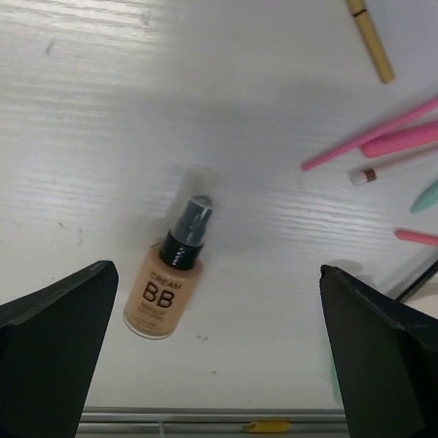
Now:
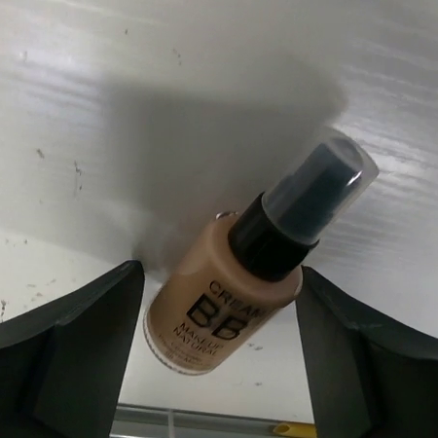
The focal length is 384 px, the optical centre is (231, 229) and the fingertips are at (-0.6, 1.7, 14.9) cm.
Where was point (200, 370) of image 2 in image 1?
[158, 335]
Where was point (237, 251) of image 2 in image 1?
[163, 256]
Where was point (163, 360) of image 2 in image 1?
[135, 332]
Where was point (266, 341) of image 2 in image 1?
[210, 332]
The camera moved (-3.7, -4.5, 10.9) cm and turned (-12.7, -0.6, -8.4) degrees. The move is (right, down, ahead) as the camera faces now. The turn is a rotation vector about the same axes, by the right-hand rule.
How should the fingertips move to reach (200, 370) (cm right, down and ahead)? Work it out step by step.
Match in image 1: (158, 335)
Lens distortion: small
Corrected for the turn = (158, 335) rotated by (12.7, 0.6, 8.4) degrees = (156, 237)
Disparity in y = 237 - 370 = -133 px
Pixels from centre = 237 - 229 = 8 px
Depth = (focal length × move down - pixels from centre × move ahead) / disparity = (384 × (-4.5) - 8 × 10.9) / (-133) = (-1728 - 87.2) / (-133) = -1815.2 / (-133) = 13.6 cm
Right of the camera = (x - centre x) × depth / focal length = (200 - 231) × 13.6 / 384 = -1.1 cm
Down from the camera = (y - centre y) × depth / focal length = (370 - 229) × 13.6 / 384 = 5.0 cm
From the fingertips = (right, down, depth) - fingertips = (-1.1, 5.0, 13.6) - (-0.6, 1.7, 14.9) = (-0.5, 3.3, -1.3) cm
Between the fingers? maybe
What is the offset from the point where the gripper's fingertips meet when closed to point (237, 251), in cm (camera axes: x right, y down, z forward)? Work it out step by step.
Match in image 1: (163, 256)
Lens distortion: small
Corrected for the turn = (163, 256) rotated by (12.7, 0.6, 8.4) degrees = (169, 161)
Disparity in y = 161 - 251 = -90 px
Pixels from centre = 161 - 229 = -68 px
Depth = (focal length × move down - pixels from centre × move ahead) / disparity = (384 × (-4.5) - (-68) × 10.9) / (-90) = (-1728 - (-741.2)) / (-90) = -986.8 / (-90) = 11.0 cm
Right of the camera = (x - centre x) × depth / focal length = (237 - 231) × 11.0 / 384 = 0.2 cm
Down from the camera = (y - centre y) × depth / focal length = (251 - 229) × 11.0 / 384 = 0.6 cm
From the fingertips = (right, down, depth) - fingertips = (0.2, 0.6, 11.0) - (-0.6, 1.7, 14.9) = (0.8, -1.1, -3.9) cm
Between the fingers? no
